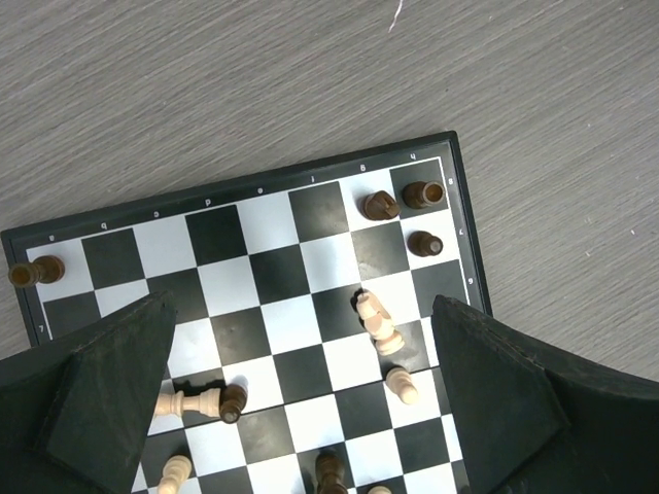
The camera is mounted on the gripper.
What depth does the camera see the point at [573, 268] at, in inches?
12.0 inches
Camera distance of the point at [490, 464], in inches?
4.1 inches
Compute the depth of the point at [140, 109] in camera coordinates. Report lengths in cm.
27.2 centimetres
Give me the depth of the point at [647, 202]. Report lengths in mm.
309 millimetres
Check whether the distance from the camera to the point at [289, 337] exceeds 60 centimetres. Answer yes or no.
no
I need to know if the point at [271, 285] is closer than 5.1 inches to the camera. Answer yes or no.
no
